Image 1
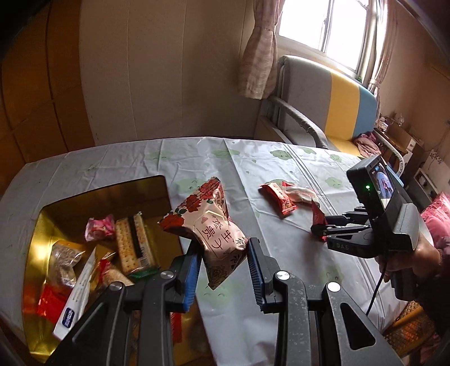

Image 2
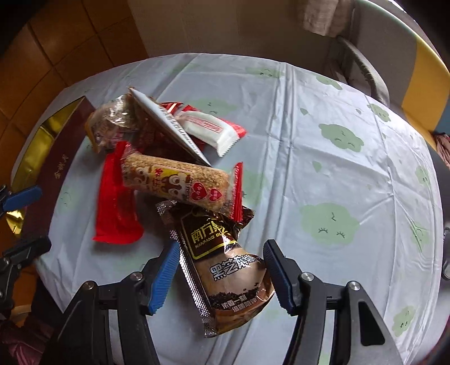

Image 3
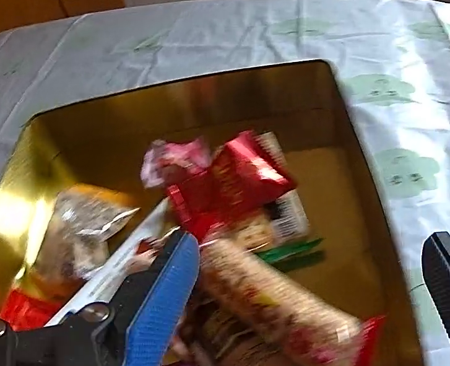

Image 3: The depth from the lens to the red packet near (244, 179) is 24.0 centimeters.
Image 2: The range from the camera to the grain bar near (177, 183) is 11.9 centimeters.
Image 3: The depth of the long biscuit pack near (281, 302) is 16.5 centimeters.
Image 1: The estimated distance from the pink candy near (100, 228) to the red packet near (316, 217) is 34.7 centimeters.
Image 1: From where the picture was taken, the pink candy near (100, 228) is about 21.2 centimeters away.
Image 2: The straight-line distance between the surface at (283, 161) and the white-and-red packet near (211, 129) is 8.1 centimeters.
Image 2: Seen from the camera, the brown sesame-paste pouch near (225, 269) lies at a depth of 10.7 centimeters.
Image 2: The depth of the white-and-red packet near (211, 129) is 16.8 centimeters.
